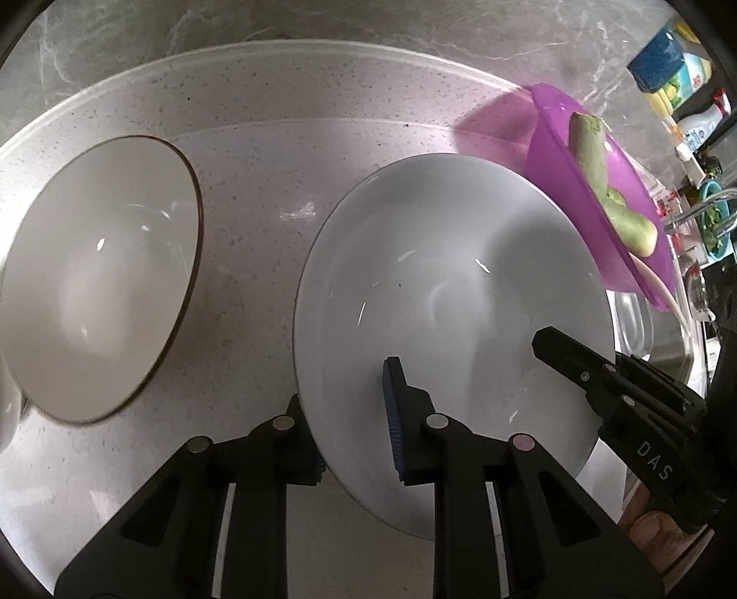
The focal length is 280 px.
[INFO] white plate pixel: (452, 286)
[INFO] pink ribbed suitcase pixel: Pink ribbed suitcase not visible.
